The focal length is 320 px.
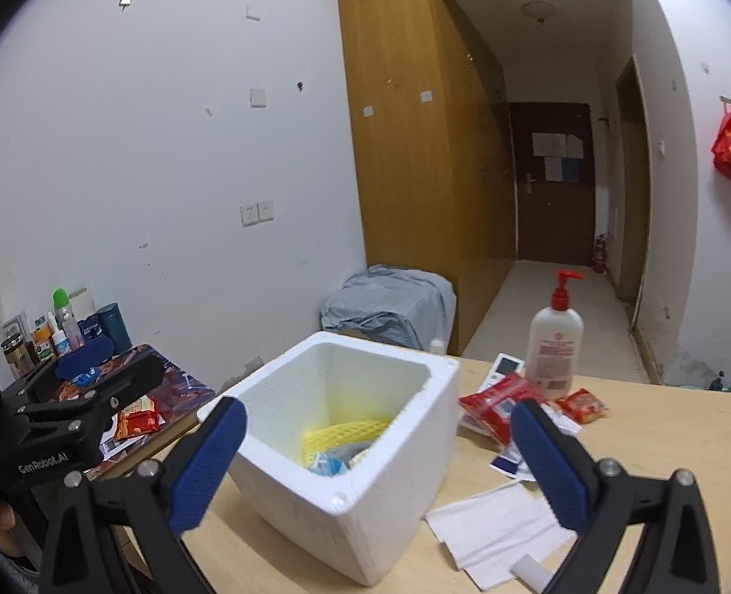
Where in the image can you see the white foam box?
[355, 453]

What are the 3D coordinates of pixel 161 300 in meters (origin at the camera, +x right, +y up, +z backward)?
(-0.722, -0.006, -0.954)

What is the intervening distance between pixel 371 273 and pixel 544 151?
2.958m

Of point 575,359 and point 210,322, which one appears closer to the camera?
point 575,359

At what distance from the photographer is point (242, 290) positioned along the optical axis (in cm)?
126.0

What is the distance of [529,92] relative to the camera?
293.1 centimetres

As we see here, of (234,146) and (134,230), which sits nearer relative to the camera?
(134,230)

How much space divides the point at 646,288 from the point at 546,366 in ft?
6.653

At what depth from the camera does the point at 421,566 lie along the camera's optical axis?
218 millimetres

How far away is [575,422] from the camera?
33.4cm

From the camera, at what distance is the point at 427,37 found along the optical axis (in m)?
1.262

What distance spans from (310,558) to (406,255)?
5.608 feet

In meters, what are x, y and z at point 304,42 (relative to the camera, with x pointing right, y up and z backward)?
(-0.346, 1.379, -1.281)

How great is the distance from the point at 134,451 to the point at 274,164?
126.2cm

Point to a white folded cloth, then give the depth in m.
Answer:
(501,525), 0.233 m

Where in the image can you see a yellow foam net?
(340,430)

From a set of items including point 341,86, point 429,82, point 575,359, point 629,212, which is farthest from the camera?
point 629,212

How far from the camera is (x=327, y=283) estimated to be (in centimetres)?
171.7

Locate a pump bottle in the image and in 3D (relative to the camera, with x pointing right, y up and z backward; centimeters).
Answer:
(553,344), at (26.0, -6.5, -38.2)

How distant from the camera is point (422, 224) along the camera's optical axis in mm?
1715

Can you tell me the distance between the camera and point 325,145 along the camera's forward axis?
5.134 feet
